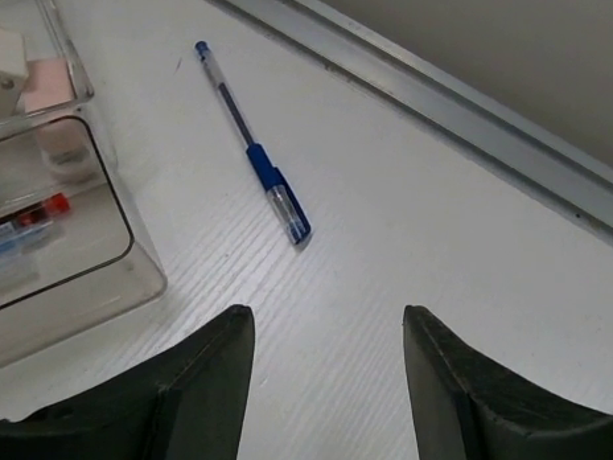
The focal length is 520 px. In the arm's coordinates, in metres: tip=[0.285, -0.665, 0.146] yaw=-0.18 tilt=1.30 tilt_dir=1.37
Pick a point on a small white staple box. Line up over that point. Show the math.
Small white staple box: pixel (1, 73)
Spot straight below the gripper: (315, 385)
Offset right in the image ≈ -0.155 m
Offset up in the image ≈ 0.134 m
Image right, in the arm's axes = (cos(yaw), sin(yaw)) = (cos(-0.18), sin(-0.18)) = (0.984, -0.179)
Image up, in the arm's axes = (-sin(yaw), cos(yaw)) = (0.179, 0.984)
Move = offset right * image right + offset up * image up = -0.155 * (0.984, -0.179) + 0.134 * (0.179, 0.984) = (-0.129, 0.160) m
Target = tip + move = (0.285, -0.665) + (-0.129, 0.160) = (0.156, -0.505) m
Length of the move = sqrt((-0.129)^2 + 0.160^2) = 0.206 m
Lined up before moving (within 0.02 m)? 0.206 >= 0.02, so no
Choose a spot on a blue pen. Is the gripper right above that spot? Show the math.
Blue pen: pixel (286, 205)
Spot straight below the gripper: (315, 385)
Offset right in the image ≈ -0.018 m
Offset up in the image ≈ 0.096 m
Image right, in the arm's axes = (cos(yaw), sin(yaw)) = (cos(-0.18), sin(-0.18)) = (0.984, -0.179)
Image up, in the arm's axes = (-sin(yaw), cos(yaw)) = (0.179, 0.984)
Move = offset right * image right + offset up * image up = -0.018 * (0.984, -0.179) + 0.096 * (0.179, 0.984) = (-0.001, 0.098) m
Target = tip + move = (0.285, -0.665) + (-0.001, 0.098) = (0.284, -0.567) m
Length of the move = sqrt((-0.001)^2 + 0.098^2) = 0.098 m
Lined up (within 0.02 m)? 0.098 >= 0.02, so no
